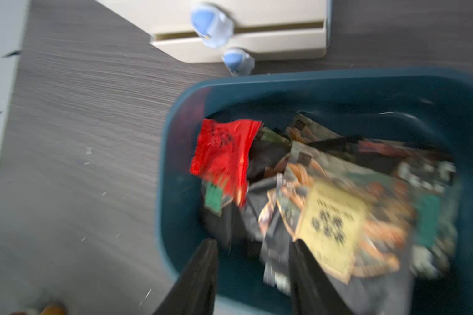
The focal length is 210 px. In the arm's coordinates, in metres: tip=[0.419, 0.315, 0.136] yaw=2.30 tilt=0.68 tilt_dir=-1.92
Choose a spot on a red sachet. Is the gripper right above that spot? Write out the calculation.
Red sachet: pixel (220, 160)
Where the gripper would land: (290, 214)
Gap right in the image ≈ -0.061 m
Gap up in the image ≈ 0.035 m
Image right, in the arm's axes = (cos(yaw), sin(yaw)) = (cos(2.30), sin(2.30)) = (-0.666, 0.746)
Image up, in the arm's axes = (-sin(yaw), cos(yaw)) = (-0.746, -0.666)
Move = gap right · image right + gap up · image up = -0.061 · (-0.666, 0.746) + 0.035 · (-0.746, -0.666) = (0.015, -0.069) m
Goal = tip + move = (0.419, 0.315) + (0.015, -0.069) = (0.434, 0.246) m
Length of the move = √(0.015² + (-0.069)²) = 0.071 m
Lined up (within 0.02 m)? 0.071 ≥ 0.02, so no
